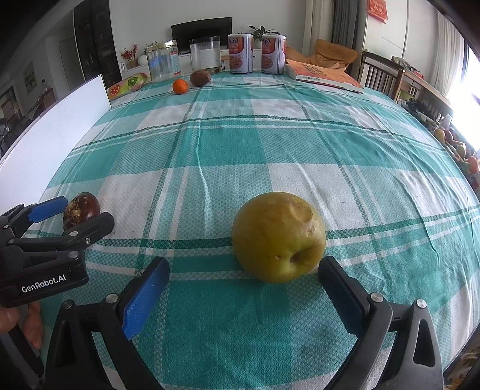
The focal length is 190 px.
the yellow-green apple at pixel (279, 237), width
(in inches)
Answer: 1.9 inches, roughly.
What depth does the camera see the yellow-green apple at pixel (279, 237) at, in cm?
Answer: That's 7.9 centimetres.
